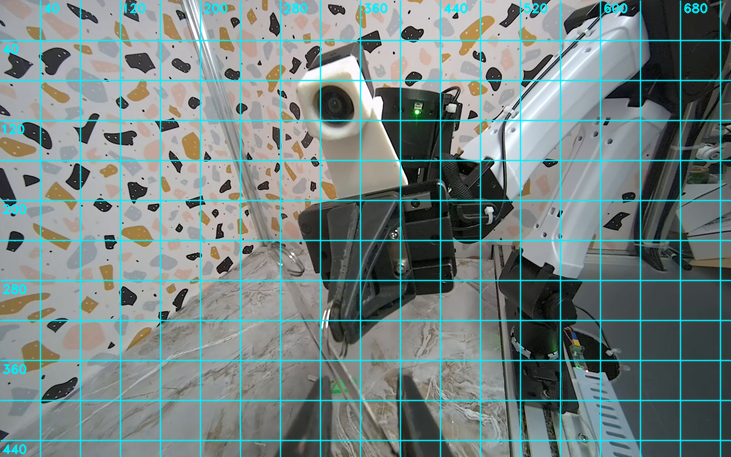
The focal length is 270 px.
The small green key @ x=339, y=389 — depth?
Maybe 41.6 cm.
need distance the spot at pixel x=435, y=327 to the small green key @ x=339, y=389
19.8 cm or so.
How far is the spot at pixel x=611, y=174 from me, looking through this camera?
About 31.5 cm.
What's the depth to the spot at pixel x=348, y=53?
14.8 cm or so.
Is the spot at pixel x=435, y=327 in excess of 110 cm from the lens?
Nope.
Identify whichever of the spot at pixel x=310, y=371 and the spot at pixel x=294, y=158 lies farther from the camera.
The spot at pixel x=294, y=158, it's more distant.
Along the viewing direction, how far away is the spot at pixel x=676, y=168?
The spot at pixel x=676, y=168 sits about 50.3 cm away.
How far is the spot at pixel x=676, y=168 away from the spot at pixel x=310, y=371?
Roughly 73.8 cm in a straight line.
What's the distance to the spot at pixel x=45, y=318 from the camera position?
About 48.1 cm from the camera.
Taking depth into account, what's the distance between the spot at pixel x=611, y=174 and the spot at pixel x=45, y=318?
Roughly 88.7 cm in a straight line.
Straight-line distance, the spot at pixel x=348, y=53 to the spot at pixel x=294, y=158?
That's roughly 70.0 cm.
